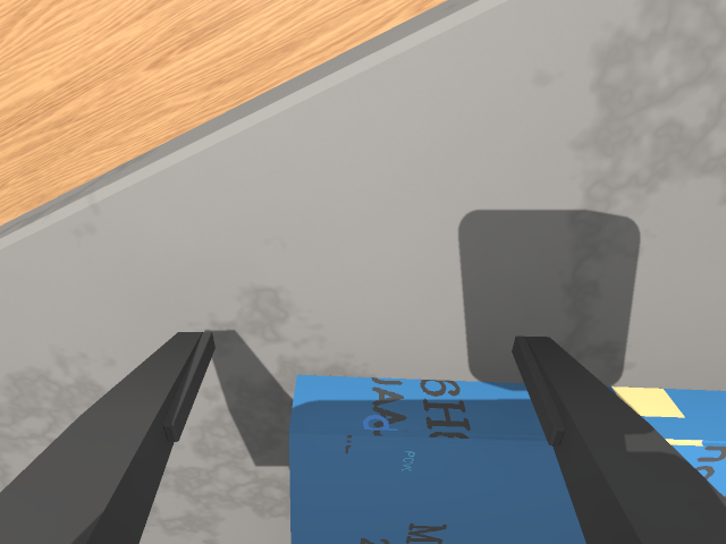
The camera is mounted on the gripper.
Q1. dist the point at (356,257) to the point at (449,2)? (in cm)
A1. ~6.2 cm

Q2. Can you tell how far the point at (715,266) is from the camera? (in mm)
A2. ~121 mm

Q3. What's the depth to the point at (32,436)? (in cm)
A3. ~14.9 cm

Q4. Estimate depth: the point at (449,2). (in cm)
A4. ~10.7 cm

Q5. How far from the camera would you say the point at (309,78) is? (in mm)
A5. ~106 mm

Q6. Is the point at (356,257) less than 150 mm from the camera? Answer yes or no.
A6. yes

